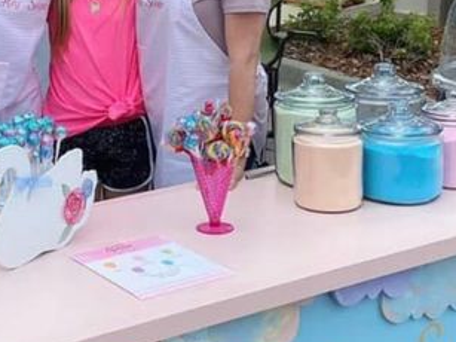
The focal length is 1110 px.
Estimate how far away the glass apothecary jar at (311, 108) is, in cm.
225.2
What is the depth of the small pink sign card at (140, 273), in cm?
184.6
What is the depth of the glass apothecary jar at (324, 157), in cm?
212.1
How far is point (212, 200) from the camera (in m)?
2.000
